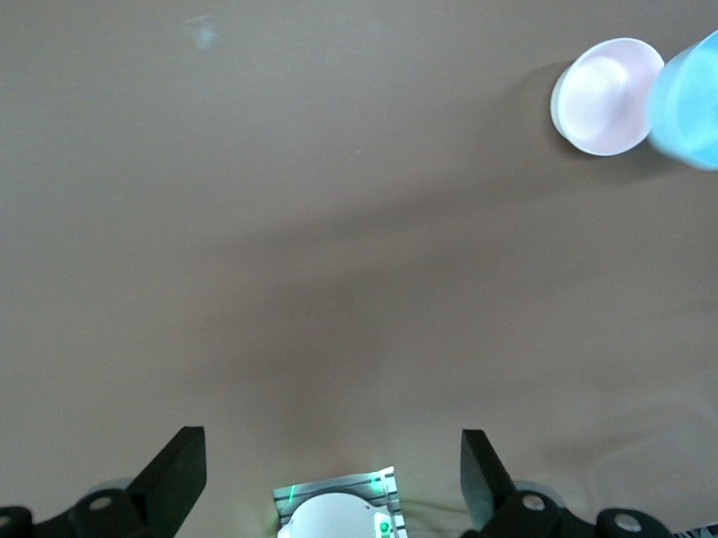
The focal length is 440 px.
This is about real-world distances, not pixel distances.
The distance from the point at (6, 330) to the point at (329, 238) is 44 cm.
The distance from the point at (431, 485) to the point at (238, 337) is 39 cm.
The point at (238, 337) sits 59 cm from the camera.
